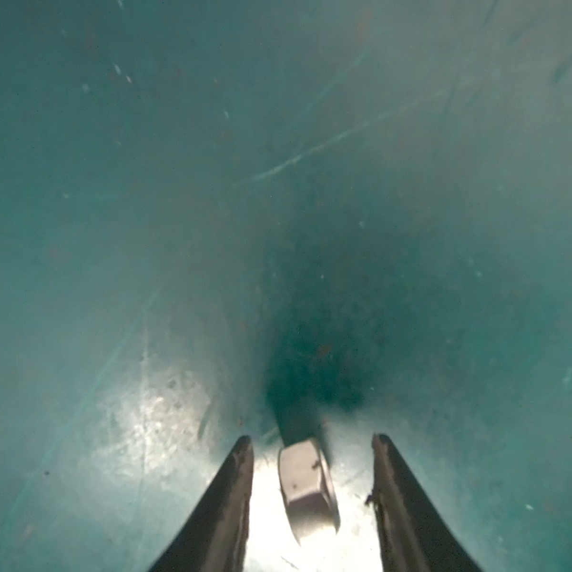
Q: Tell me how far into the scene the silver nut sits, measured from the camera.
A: Close to 0.088 m.
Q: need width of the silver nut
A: Just about 0.014 m.
